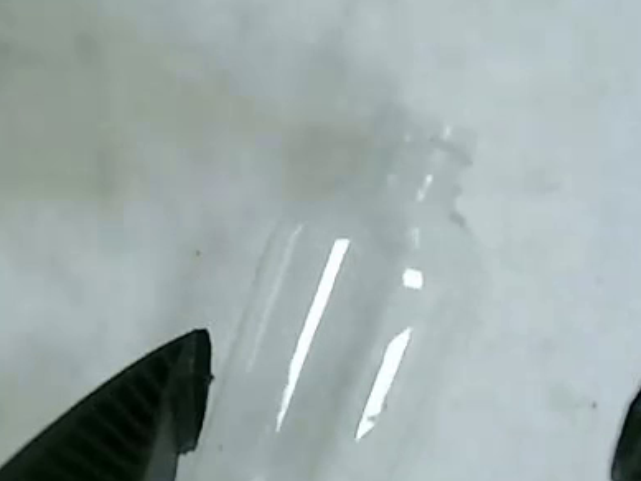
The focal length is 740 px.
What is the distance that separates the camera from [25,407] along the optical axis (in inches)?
6.33

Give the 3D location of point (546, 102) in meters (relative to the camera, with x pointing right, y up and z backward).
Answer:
(0.048, 0.029, -0.164)

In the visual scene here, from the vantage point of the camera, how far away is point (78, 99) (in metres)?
0.148

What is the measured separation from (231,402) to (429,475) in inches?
2.08

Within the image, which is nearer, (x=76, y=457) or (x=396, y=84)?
(x=76, y=457)

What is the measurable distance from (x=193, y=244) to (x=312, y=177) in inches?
1.15

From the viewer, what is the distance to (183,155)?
154 millimetres

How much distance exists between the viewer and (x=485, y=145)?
164mm

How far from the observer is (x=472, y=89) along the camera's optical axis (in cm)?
16.1

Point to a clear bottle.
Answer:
(338,379)

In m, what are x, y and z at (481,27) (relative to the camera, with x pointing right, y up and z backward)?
(0.033, 0.044, -0.158)

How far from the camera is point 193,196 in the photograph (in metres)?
0.156

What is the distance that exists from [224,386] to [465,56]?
0.089m

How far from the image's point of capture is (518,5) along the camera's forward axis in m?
0.159

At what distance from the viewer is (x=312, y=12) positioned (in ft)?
0.499

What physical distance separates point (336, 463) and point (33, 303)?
80 millimetres

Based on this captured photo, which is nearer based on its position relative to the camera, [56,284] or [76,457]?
[76,457]

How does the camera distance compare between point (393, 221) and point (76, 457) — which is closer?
point (76, 457)
